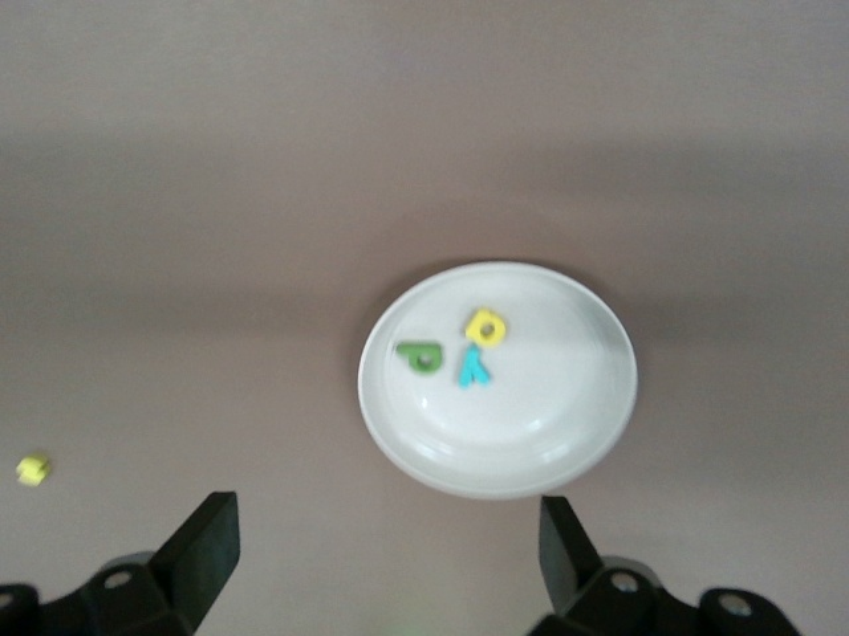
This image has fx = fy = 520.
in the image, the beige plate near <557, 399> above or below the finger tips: above
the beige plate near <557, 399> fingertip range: 25.4 centimeters
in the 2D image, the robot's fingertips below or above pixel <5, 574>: above
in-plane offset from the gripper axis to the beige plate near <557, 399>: right 11.2 centimeters and down 2.8 centimeters
